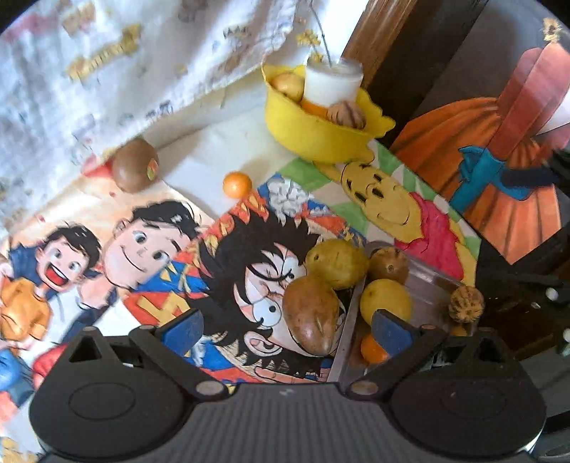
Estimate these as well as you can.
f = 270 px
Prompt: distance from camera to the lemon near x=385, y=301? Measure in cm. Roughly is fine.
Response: 25 centimetres

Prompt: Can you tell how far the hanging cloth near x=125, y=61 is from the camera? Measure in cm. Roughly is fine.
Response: 15 centimetres

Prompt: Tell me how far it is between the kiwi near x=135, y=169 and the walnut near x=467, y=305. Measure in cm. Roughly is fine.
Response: 43 centimetres

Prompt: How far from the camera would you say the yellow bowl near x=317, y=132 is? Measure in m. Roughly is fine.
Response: 0.32 metres

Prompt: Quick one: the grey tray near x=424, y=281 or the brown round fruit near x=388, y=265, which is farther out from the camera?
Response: the grey tray

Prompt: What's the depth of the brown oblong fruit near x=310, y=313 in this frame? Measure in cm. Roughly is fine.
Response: 22 centimetres

